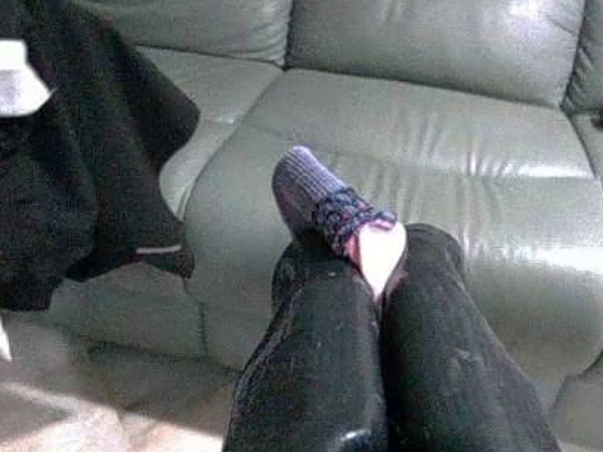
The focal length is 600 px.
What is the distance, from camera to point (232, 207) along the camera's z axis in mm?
707

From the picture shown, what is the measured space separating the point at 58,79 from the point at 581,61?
0.869m

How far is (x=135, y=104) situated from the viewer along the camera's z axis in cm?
56.2

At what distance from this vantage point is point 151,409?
94.6 cm

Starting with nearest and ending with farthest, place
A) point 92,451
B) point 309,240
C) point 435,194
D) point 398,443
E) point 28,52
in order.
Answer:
point 398,443 → point 309,240 → point 28,52 → point 435,194 → point 92,451

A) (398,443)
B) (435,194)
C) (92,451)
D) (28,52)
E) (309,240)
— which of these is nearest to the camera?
(398,443)

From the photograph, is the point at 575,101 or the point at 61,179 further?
the point at 575,101

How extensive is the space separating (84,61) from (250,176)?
0.277 meters

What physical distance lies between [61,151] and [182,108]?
0.425ft

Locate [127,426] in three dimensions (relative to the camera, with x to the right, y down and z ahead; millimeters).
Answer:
(-266, 307, 923)

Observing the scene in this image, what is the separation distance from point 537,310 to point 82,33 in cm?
54.4

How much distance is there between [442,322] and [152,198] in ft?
1.823

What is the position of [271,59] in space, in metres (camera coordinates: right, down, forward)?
(-0.055, -0.301, 1.077)

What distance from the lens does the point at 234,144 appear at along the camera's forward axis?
81.1 centimetres

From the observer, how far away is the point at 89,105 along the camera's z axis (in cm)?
51.8

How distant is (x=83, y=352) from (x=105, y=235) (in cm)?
51.9

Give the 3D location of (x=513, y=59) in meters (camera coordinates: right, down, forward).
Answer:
(0.362, -0.284, 1.000)

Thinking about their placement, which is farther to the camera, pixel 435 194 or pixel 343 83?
pixel 343 83

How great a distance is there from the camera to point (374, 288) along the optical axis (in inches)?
3.08

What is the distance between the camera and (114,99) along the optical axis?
53.4 centimetres

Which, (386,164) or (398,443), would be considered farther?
(386,164)

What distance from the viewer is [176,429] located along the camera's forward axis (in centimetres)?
92.2

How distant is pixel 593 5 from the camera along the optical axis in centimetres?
100.3
